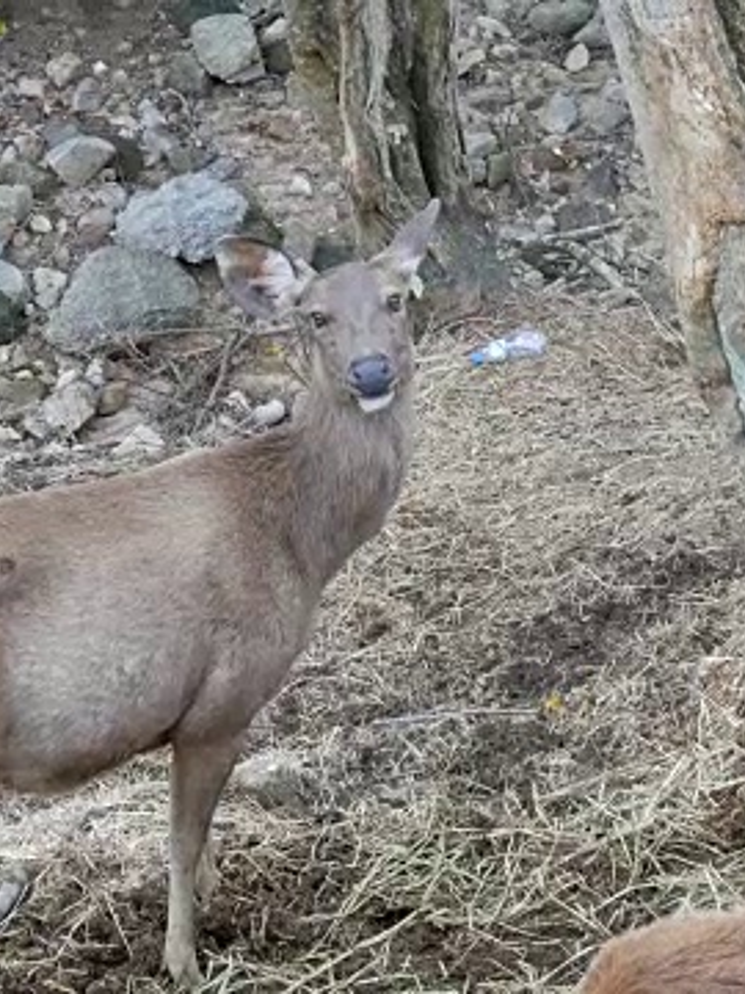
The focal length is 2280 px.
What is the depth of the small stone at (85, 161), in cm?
1125.0
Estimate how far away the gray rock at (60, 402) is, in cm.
943.8
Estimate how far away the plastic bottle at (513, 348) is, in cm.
941.4
